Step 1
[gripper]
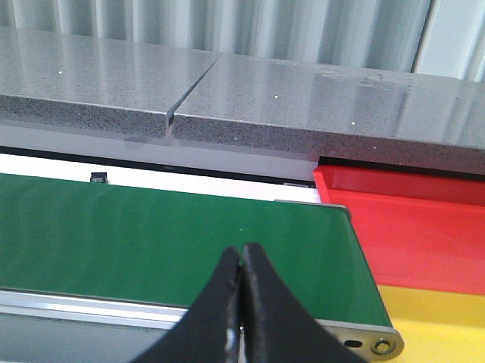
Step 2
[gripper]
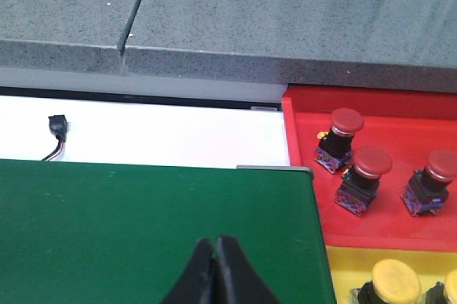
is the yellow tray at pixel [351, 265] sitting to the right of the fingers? Yes
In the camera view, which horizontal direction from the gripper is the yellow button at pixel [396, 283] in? Right
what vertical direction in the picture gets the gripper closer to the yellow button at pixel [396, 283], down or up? Down
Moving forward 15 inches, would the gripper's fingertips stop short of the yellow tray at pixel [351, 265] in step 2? No
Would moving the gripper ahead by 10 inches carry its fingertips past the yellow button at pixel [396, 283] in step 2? Yes
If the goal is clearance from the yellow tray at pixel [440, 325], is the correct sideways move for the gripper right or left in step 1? Left
